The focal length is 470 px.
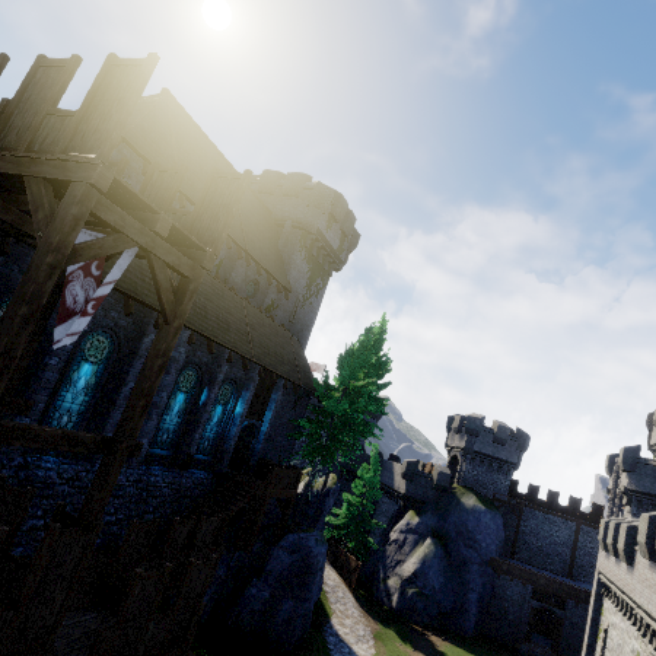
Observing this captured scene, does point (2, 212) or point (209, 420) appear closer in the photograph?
point (2, 212)

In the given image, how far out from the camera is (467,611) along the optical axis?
1405 inches

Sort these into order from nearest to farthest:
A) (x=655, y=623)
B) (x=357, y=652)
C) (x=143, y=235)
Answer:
1. (x=143, y=235)
2. (x=655, y=623)
3. (x=357, y=652)

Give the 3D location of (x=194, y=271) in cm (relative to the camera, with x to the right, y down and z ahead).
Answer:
(-283, -120, 1042)

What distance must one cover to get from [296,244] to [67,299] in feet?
77.1

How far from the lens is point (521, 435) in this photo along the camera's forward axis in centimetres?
4463

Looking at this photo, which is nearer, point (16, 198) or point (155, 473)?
point (16, 198)

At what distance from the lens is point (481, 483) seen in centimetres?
4384

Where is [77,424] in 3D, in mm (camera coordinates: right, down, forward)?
(-8599, 3396, 17116)

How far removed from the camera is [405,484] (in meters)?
45.1

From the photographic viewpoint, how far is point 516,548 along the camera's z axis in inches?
1703

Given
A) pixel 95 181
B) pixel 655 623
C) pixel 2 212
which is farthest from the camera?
pixel 655 623

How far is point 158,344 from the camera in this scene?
1011cm

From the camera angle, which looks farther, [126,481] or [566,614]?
[566,614]

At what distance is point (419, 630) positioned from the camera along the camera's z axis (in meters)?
33.6

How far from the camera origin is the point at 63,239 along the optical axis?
7.73 metres

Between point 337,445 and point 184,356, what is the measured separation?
12.3 metres

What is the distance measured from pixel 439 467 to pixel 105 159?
41.7m

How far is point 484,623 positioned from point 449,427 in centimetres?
1833

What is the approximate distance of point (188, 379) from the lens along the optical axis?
71.0ft

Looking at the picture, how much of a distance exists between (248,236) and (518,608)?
3522 centimetres

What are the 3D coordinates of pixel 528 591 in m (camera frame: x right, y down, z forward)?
(16.20, 21.22, 35.94)

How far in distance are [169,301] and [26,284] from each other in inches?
111
